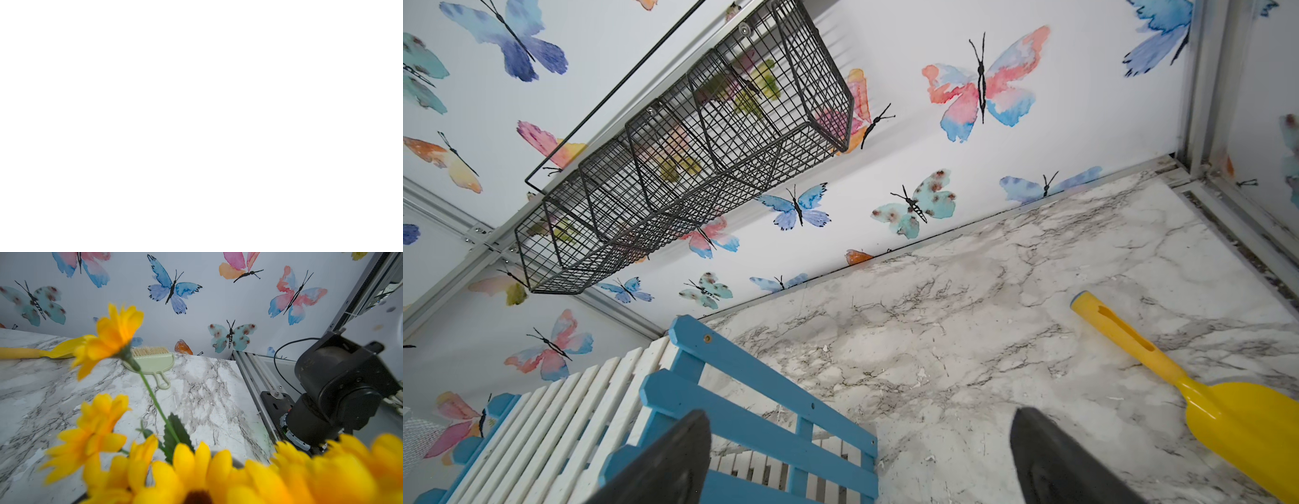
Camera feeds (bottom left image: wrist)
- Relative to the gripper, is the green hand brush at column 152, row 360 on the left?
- yes
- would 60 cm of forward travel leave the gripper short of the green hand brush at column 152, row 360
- no
